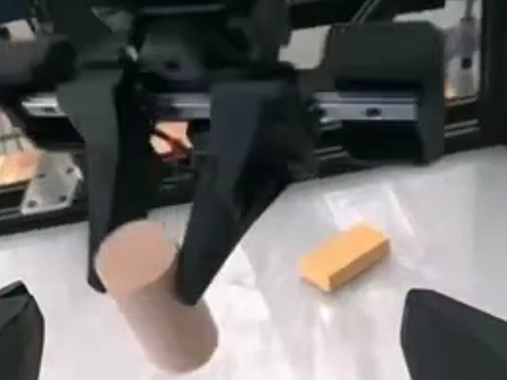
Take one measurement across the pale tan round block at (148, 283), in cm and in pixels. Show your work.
Real size: about 5.9 cm
Edges: (121, 228), (191, 368)
Size in pixels = sqrt((191 - 121)^2 + (368 - 228)^2) = 157 px
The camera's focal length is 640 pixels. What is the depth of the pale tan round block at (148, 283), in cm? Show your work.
Distance = focal length * real size / size in pixels = 640 * 5.9 / 157 = 24.1 cm
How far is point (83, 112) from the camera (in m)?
0.246
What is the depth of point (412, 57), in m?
0.210
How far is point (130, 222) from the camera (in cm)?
24.9
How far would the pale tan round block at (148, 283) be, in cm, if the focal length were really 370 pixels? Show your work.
Distance = focal length * real size / size in pixels = 370 * 5.9 / 157 = 13.9 cm
